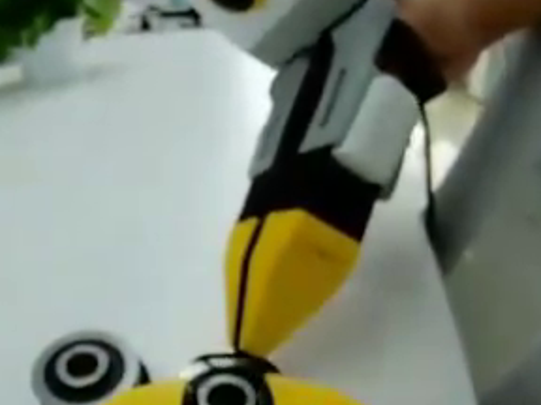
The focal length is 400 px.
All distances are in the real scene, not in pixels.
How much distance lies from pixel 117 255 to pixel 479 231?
0.227 metres

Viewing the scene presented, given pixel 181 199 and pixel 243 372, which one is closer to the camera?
pixel 243 372

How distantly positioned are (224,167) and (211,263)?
12.9 cm

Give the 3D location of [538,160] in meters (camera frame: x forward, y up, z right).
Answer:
(0.204, 0.024, 0.165)

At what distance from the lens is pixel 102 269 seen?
0.207m

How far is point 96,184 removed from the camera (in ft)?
0.972

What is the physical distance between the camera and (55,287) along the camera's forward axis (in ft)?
0.619

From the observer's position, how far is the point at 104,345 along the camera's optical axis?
137 millimetres

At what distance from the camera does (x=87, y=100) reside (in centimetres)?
54.5

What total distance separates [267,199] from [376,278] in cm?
9.6

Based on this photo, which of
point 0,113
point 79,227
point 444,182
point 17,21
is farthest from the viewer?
point 17,21

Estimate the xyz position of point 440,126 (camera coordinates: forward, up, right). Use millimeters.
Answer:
(3032, 607, 1406)

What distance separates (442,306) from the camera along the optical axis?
19.0 centimetres

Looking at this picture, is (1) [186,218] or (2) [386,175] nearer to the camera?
(2) [386,175]

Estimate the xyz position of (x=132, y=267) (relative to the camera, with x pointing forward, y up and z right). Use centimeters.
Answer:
(20.9, -3.6, -7.6)

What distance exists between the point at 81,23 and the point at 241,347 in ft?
2.546

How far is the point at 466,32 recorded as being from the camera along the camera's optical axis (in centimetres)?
18.6

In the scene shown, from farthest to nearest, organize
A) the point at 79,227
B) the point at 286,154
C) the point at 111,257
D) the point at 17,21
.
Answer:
the point at 17,21 > the point at 79,227 > the point at 111,257 > the point at 286,154

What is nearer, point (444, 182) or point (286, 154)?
point (286, 154)

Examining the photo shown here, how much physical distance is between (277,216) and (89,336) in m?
0.089

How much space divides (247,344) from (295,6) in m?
0.125

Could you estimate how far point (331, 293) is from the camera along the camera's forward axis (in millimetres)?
124

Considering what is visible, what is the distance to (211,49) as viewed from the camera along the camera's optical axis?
1.013 metres
